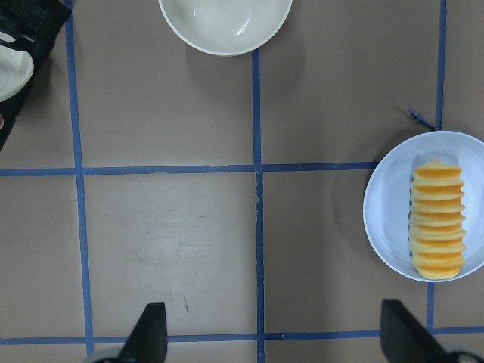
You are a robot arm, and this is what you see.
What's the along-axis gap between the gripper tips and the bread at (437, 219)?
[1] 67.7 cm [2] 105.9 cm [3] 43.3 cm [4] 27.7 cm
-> 4
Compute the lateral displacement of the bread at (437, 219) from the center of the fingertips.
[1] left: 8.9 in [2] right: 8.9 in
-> 2
